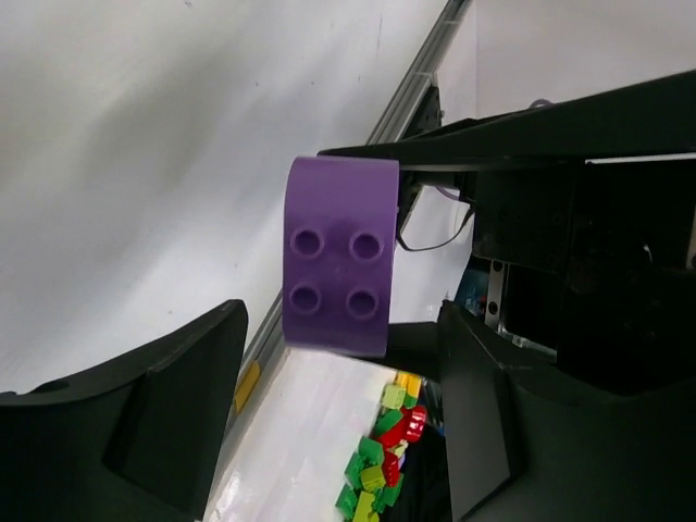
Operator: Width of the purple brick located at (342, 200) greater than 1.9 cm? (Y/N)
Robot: Y.
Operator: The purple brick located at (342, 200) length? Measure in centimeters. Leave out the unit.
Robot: 5.8
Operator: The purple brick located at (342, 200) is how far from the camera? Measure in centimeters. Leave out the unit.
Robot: 11.9
